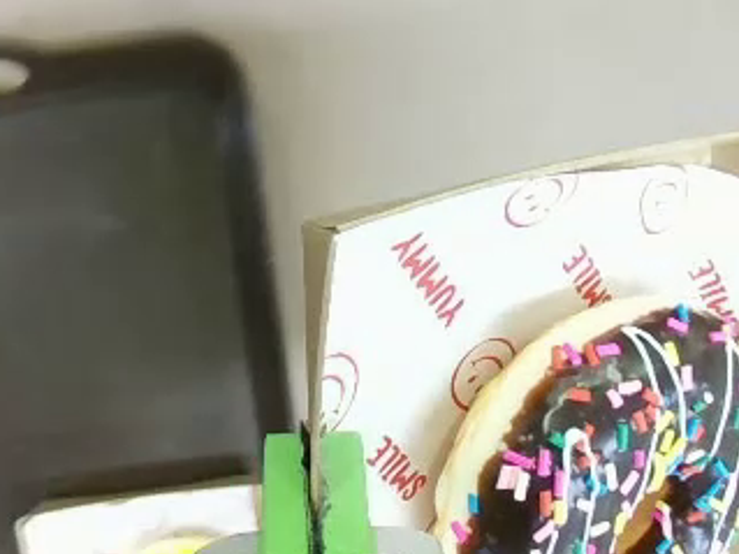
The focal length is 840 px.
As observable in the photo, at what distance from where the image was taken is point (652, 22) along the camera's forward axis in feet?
1.382

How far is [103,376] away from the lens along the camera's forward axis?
0.399 m

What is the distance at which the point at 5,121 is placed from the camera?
0.358m

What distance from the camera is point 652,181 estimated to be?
0.485 feet

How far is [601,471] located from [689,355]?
2.8 centimetres

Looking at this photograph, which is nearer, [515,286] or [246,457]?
[515,286]

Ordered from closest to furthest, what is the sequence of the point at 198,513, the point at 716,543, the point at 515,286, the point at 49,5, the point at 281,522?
the point at 281,522 < the point at 515,286 < the point at 716,543 < the point at 49,5 < the point at 198,513

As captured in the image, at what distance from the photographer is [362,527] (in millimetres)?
118

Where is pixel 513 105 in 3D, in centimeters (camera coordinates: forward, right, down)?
(41.4, 7.3, -8.6)

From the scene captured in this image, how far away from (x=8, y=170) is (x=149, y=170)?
6.8cm

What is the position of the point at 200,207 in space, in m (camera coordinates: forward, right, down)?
(0.389, -0.080, -0.033)

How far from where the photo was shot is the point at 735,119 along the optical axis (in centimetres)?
44.7

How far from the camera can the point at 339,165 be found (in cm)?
40.2

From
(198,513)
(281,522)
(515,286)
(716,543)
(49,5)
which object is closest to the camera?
(281,522)

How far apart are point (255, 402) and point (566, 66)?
23.4cm

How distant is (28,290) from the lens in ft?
1.246

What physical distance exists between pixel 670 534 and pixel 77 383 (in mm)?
310

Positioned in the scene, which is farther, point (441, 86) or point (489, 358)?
point (441, 86)

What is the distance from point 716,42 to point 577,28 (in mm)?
91

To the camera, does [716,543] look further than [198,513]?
No

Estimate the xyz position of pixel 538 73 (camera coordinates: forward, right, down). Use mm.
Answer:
(413, 87, -103)

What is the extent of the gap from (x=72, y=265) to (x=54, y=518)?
127mm

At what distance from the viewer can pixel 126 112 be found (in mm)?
370
